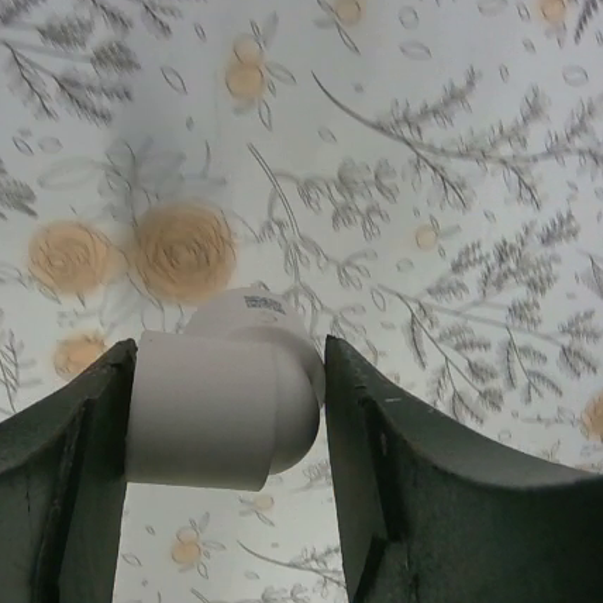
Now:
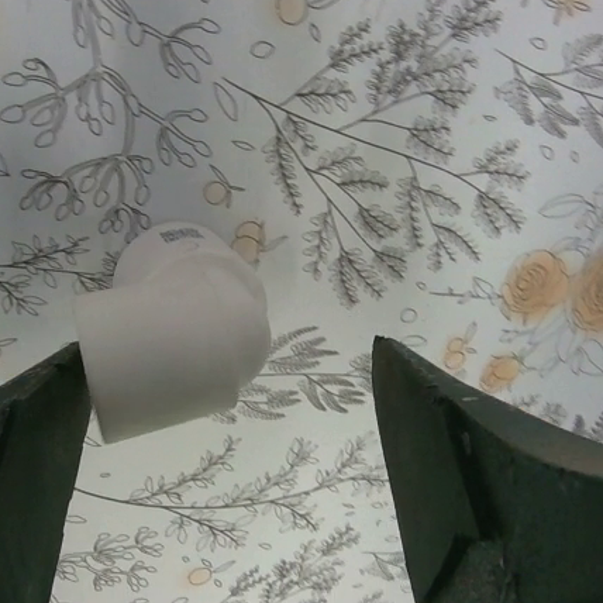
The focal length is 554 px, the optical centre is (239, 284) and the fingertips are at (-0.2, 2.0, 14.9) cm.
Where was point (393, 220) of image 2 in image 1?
[493, 369]
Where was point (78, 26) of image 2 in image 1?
[287, 261]
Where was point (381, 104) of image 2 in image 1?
[487, 293]
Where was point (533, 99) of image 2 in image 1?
out of view
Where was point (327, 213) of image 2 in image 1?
[445, 366]
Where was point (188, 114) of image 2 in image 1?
[352, 309]
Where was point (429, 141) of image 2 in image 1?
[523, 314]
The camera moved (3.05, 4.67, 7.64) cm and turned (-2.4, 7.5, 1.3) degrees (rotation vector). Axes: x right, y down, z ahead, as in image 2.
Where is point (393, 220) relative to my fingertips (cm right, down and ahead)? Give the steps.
In image 1: (493, 369)
Lens distortion: small
With the camera's turn undone = (493, 369) rotated by (2.4, -7.5, -1.3) degrees = (410, 337)
Disparity in y = 337 − 220 = 117 px
Pixels from centre = 337 − 284 = 53 px
Depth = (focal length × move down − pixels from centre × move ahead) / disparity = (554 × 4.67 − 53 × 7.64) / 117 = (2587.18 − 404.92) / 117 = 2182.26 / 117 = 18.7 cm
Right of the camera = (x − centre x) × depth / focal length = (393 − 239) × 18.7 / 554 = 5.2 cm
Down from the camera = (y − centre y) × depth / focal length = (220 − 284) × 18.7 / 554 = -2.2 cm
Offset = (right, down, depth) − fingertips = (5.2, -2.2, 18.7) − (-0.2, 2.0, 14.9) = (5.4, -4.2, 3.8) cm
Between the fingers? no
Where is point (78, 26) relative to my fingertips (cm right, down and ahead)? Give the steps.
In image 1: (287, 261)
Lens distortion: small
With the camera's turn undone = (287, 261) rotated by (2.4, -7.5, -1.3) degrees = (214, 238)
Disparity in y = 238 − 26 = 212 px
Pixels from centre = 238 − 284 = -46 px
Depth = (focal length × move down − pixels from centre × move ahead) / disparity = (554 × 4.67 − (-46) × 7.64) / 212 = (2587.18 − (-351.44)) / 212 = 2938.62 / 212 = 13.9 cm
Right of the camera = (x − centre x) × depth / focal length = (78 − 239) × 13.9 / 554 = -4.0 cm
Down from the camera = (y − centre y) × depth / focal length = (26 − 284) × 13.9 / 554 = -6.5 cm
Offset = (right, down, depth) − fingertips = (-4.0, -6.5, 13.9) − (-0.2, 2.0, 14.9) = (-3.8, -8.5, -1.0) cm
Between the fingers? no
